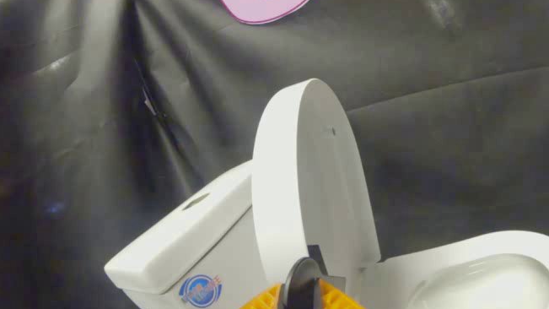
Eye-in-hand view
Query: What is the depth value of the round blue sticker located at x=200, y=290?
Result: Approximately 24 centimetres.
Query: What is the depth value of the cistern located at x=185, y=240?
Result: Approximately 25 centimetres.
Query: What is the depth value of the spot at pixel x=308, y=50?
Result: Approximately 67 centimetres.
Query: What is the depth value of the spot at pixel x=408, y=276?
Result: Approximately 41 centimetres.
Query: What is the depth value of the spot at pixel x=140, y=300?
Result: Approximately 26 centimetres.
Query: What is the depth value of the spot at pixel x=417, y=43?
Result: Approximately 56 centimetres.
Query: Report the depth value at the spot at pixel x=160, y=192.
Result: Approximately 63 centimetres.
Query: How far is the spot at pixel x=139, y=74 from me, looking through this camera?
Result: Approximately 70 centimetres.
